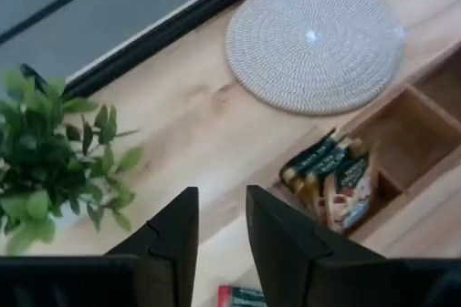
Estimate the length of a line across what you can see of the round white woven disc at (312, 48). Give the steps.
Actual span ≈ 19.2 cm
Endpoints: (226, 48), (402, 48)
Span in pixels = 402 - 226 = 176 px
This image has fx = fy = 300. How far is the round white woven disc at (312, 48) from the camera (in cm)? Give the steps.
Depth = focal length · actual span / span in pixels = 300 · 19.2 / 176 = 32.7 cm
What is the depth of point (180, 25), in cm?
36.6
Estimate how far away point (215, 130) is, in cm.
32.7
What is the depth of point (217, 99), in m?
0.34
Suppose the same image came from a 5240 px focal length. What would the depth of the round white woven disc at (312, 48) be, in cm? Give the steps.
Depth = focal length · actual span / span in pixels = 5240 · 19.2 / 176 = 571.6 cm
